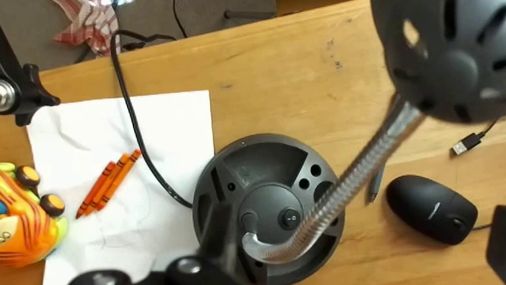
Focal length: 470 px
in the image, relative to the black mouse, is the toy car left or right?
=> Left
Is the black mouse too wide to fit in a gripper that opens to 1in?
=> Yes
